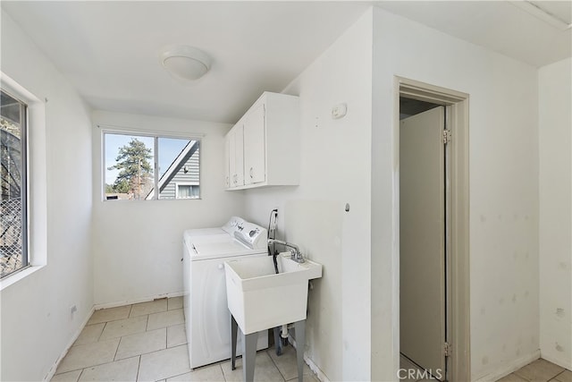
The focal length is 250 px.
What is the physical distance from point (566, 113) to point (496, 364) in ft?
6.64

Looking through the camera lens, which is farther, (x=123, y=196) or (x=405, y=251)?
(x=123, y=196)

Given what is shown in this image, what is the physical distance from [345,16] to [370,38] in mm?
222

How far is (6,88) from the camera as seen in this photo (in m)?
1.58

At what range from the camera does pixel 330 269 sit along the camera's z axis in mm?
1838

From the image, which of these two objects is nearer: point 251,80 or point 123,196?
point 251,80

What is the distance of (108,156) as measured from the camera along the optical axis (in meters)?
3.29

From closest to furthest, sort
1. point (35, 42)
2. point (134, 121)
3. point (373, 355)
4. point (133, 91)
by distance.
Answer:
1. point (373, 355)
2. point (35, 42)
3. point (133, 91)
4. point (134, 121)

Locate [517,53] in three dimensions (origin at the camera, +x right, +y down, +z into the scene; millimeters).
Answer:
(1756, -1042, 1924)

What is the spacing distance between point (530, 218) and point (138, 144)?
431cm

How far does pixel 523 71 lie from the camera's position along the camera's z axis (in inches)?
81.4

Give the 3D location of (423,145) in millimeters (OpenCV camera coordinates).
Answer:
(1133, -377, 2100)

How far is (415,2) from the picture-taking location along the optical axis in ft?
4.55

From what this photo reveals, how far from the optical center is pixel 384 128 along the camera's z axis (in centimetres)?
148

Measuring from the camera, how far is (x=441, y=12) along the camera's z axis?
1.47m

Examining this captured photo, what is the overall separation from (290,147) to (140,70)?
142 centimetres

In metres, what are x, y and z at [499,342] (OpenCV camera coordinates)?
(1.63, 1.15, 1.94)

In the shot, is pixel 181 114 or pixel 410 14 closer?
pixel 410 14

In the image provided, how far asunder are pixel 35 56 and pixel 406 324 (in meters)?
3.55

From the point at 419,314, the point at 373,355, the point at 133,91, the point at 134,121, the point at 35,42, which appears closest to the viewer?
the point at 373,355

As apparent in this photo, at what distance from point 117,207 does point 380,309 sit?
10.8 feet

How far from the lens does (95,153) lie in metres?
3.16

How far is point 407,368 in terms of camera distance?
212 cm
